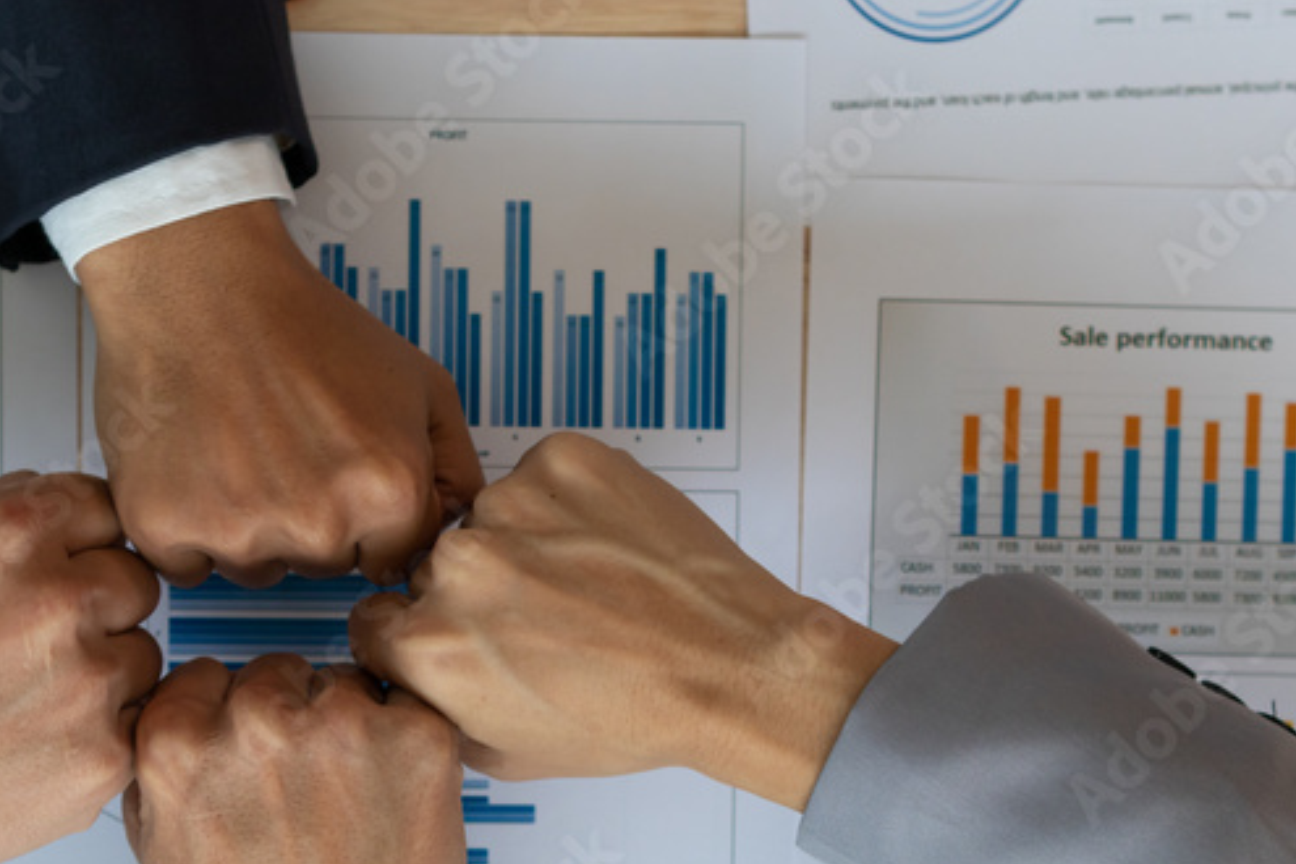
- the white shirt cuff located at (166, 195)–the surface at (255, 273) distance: 0.030 metres.
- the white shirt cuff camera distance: 0.484 metres.
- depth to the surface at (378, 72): 0.536 metres.
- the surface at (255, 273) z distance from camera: 0.490 metres.
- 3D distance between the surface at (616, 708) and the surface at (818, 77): 0.198 metres.
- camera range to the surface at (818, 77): 0.540 metres.
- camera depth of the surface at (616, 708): 0.480 metres.
